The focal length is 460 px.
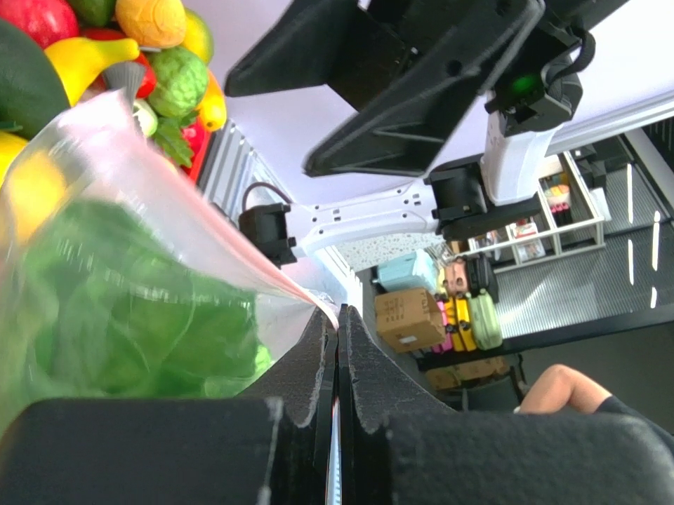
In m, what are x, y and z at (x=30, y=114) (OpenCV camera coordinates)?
(-0.205, -0.092, 0.303)

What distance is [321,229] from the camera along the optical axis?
58.8cm

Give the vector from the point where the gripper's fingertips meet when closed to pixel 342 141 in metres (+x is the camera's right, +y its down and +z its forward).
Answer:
(0.002, -0.071, 0.059)

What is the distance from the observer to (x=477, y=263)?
4.382m

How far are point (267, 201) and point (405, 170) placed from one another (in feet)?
2.189

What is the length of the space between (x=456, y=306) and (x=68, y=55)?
409.5 cm

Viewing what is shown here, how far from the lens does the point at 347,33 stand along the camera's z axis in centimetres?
26.4

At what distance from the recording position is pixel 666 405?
3.565m

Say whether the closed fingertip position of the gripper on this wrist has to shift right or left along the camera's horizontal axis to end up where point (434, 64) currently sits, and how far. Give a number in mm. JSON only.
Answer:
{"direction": "right", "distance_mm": 45}

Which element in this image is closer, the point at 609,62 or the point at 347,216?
the point at 347,216

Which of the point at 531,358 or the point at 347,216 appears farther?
the point at 531,358

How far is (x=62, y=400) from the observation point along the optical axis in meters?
0.032

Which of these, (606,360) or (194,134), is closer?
(194,134)

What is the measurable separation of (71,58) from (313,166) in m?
0.259

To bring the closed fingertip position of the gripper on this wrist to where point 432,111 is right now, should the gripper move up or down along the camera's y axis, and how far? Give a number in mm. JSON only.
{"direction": "up", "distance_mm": 93}

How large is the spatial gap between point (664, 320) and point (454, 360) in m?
1.739

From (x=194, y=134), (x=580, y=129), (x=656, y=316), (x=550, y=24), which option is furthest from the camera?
(x=656, y=316)

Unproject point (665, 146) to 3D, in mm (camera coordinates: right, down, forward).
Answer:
(2888, -928, 3953)

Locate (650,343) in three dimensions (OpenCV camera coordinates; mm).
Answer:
(2619, 760, 3749)

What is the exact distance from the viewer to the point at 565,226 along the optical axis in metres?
4.150

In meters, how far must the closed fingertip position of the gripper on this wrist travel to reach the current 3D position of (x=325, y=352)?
0.049

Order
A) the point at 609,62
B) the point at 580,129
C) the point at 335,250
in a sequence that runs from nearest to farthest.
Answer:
1. the point at 609,62
2. the point at 580,129
3. the point at 335,250

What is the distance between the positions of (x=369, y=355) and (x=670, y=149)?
4.845m

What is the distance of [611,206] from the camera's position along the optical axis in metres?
4.144

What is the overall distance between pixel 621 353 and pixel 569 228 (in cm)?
116.5

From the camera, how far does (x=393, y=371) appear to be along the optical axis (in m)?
0.090

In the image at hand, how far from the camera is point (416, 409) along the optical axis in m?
0.033
